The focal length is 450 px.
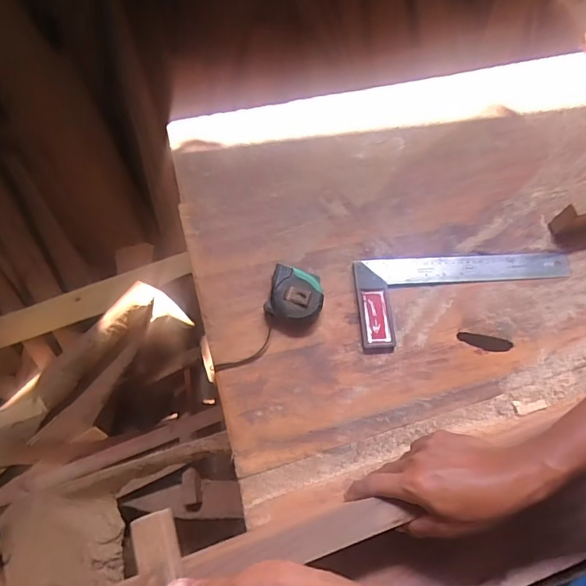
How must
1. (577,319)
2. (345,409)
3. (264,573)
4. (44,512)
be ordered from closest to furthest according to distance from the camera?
(264,573)
(345,409)
(577,319)
(44,512)

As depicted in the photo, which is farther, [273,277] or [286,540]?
[273,277]

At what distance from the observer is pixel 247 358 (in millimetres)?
572

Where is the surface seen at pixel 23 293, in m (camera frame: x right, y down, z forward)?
(-0.627, 0.001, 1.060)

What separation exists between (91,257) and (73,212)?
113 mm

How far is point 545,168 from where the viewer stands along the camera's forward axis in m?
0.70

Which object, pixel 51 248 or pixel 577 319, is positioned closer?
pixel 577 319

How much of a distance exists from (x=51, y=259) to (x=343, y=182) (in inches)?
29.33

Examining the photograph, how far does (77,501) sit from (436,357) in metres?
0.75

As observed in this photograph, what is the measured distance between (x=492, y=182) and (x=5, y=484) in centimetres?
110.8

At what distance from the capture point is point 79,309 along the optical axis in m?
1.03

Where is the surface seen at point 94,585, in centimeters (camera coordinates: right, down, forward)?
(-36.5, 53.7, 83.4)

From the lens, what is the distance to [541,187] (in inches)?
26.94

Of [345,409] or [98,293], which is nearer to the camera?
[345,409]

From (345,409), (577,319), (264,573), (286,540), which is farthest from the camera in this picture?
(577,319)

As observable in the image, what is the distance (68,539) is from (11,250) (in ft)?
2.04

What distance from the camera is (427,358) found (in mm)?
584

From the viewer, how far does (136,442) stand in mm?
941

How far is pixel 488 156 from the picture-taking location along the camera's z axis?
2.319 feet

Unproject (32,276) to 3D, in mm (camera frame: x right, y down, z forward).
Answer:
(-600, -37, 1047)

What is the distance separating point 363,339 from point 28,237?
0.84 metres

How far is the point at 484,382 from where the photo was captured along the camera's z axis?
1.894 feet

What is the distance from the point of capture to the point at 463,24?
151.1 centimetres
